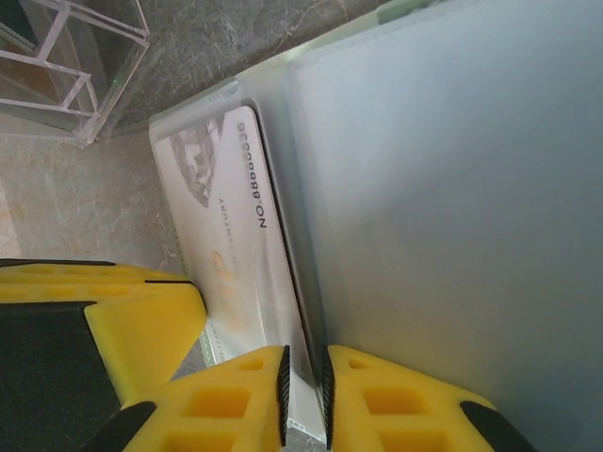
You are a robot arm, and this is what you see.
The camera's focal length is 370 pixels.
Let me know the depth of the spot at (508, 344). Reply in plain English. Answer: About 6.4 centimetres.
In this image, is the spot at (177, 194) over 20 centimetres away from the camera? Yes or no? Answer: no
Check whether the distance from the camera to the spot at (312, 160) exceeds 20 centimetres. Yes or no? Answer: no
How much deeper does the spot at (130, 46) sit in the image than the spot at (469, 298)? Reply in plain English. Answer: My estimate is 7.1 centimetres.
